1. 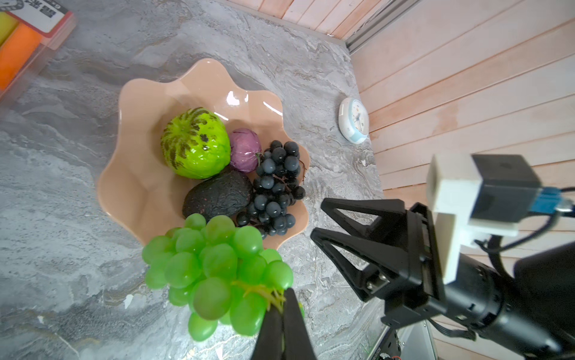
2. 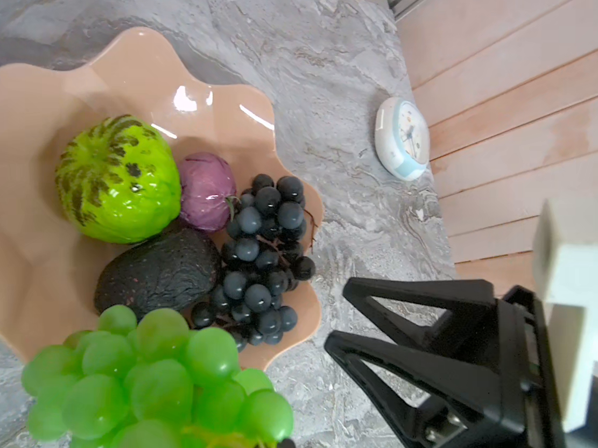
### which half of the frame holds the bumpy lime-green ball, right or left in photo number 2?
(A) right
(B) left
(B)

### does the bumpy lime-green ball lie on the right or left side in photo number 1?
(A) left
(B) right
(A)

